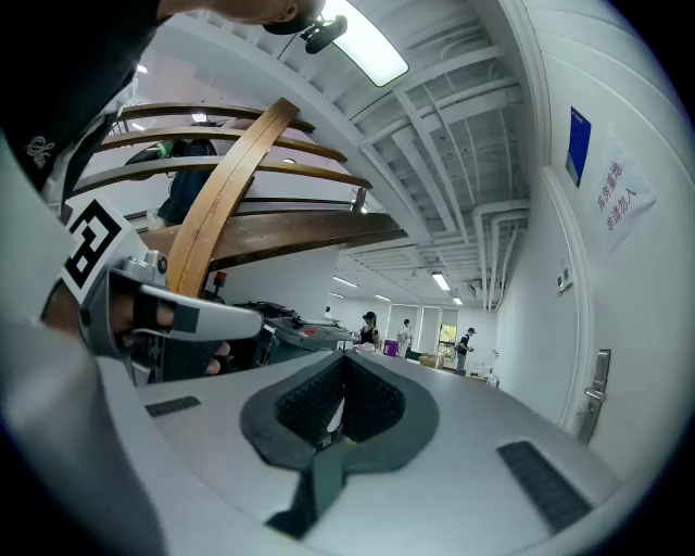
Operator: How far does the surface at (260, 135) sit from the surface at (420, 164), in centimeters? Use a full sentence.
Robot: The surface at (420, 164) and the surface at (260, 135) are 106 cm apart.
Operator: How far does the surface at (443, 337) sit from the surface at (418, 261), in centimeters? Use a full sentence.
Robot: The surface at (418, 261) and the surface at (443, 337) are 282 cm apart.
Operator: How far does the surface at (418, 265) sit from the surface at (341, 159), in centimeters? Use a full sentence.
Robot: The surface at (341, 159) and the surface at (418, 265) are 247 cm apart.
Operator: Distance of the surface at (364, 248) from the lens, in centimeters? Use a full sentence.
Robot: Relative to the camera, the surface at (364, 248) sits at a depth of 273 cm.
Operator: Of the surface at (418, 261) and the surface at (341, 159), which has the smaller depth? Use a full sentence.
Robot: Of the surface at (418, 261) and the surface at (341, 159), nearest the camera position is the surface at (341, 159).
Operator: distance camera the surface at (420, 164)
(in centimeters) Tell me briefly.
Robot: The surface at (420, 164) is at a depth of 102 cm.
